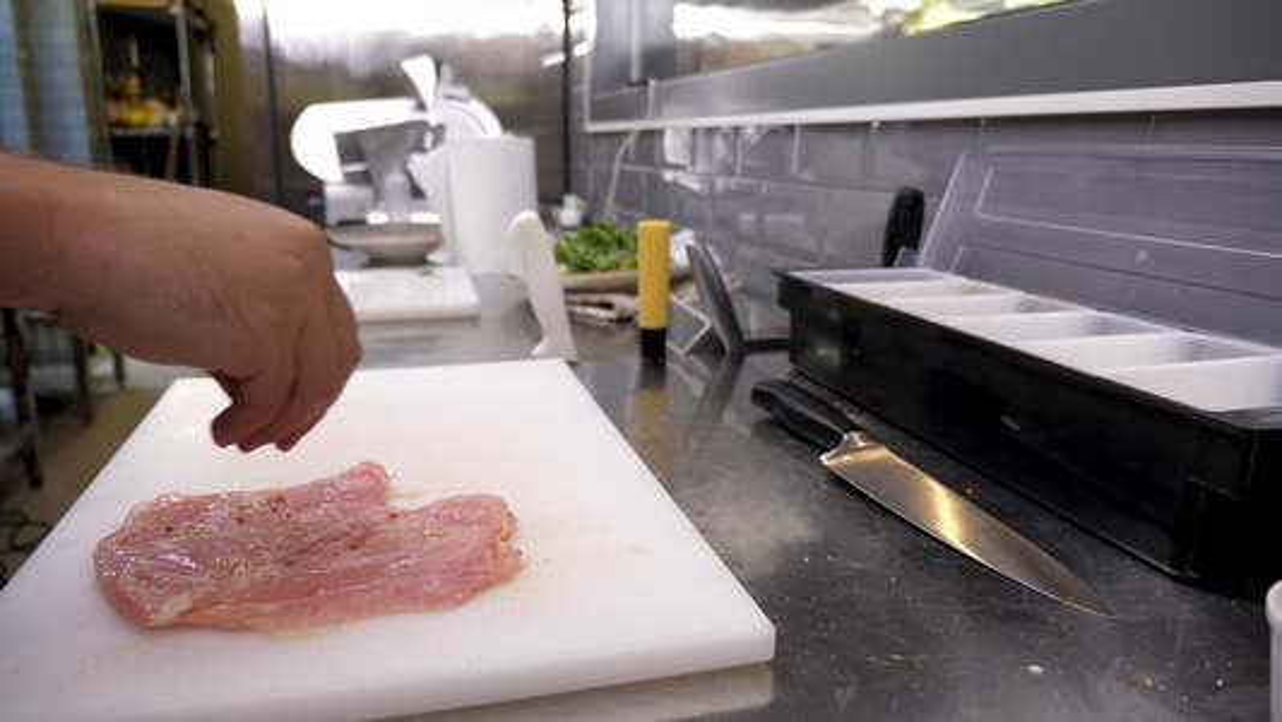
What's the distance from my viewpoint to the yellow bottle seen at x=653, y=287? Round it. Write numbers in words. Four feet
what is distance between the meat slicer seen at x=386, y=143 and the yellow bottle seen at x=653, y=287
Round it. Write numbers in words. Four feet
Of the two, the meat slicer seen at x=386, y=143 and the chef's knife seen at x=922, y=496, which is closest to the camera? The chef's knife
